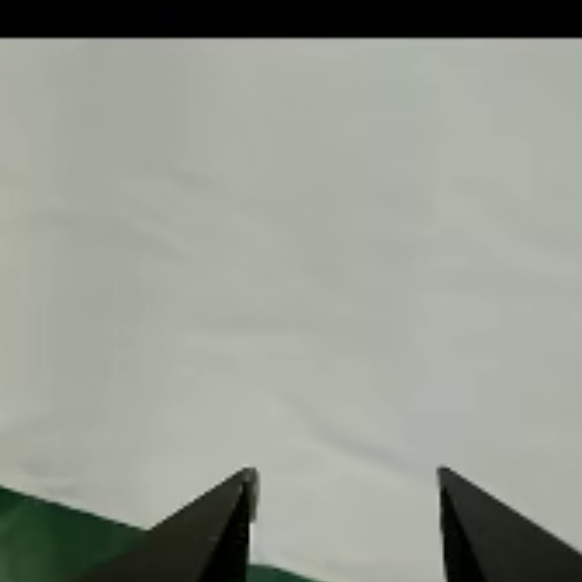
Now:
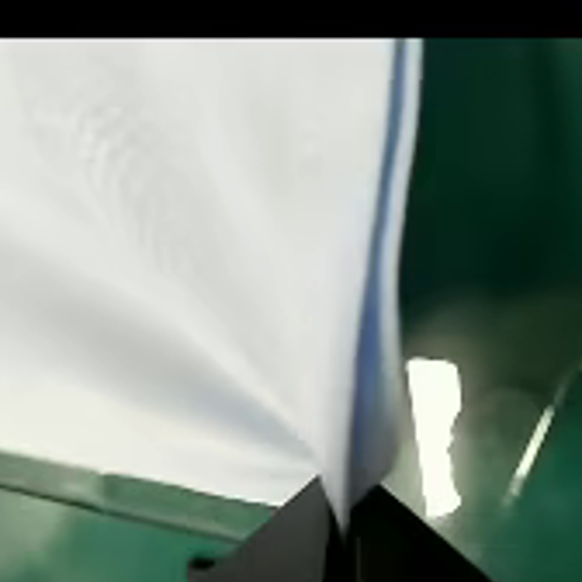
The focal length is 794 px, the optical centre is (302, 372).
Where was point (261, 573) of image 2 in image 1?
on the gripper
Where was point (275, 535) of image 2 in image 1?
on the gripper
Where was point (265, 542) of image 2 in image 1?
on the gripper
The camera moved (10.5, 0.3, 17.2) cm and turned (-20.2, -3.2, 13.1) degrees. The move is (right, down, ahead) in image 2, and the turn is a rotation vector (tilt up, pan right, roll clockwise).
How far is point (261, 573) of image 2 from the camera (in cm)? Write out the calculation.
Match in image 1: it moves with the camera, so can't triangulate
Depth ≈ 11.6 cm
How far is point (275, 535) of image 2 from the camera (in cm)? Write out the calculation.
Match in image 1: it moves with the camera, so can't triangulate
Depth ≈ 13.0 cm
